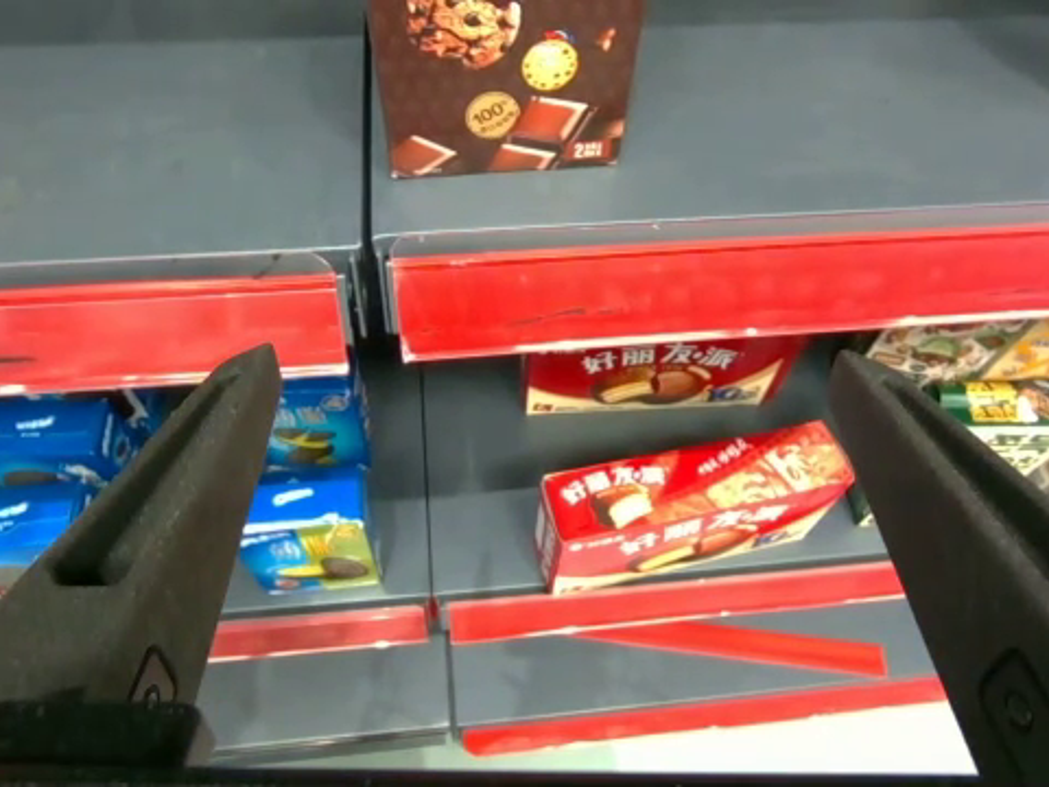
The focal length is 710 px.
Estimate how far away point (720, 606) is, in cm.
64.8
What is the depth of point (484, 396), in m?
0.74
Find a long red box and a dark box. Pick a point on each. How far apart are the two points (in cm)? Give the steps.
Long red box: pixel (700, 503), depth ≈ 56.6 cm
Dark box: pixel (501, 79), depth ≈ 28.7 cm
Difference across the image ≈ 26.5 cm
Depth difference = 56.6 − 28.7 = 27.9 cm
Distance = √(difference across the image² + depth difference²) = √(26.5² + 27.9²) = 38.5 cm
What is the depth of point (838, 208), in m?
0.30
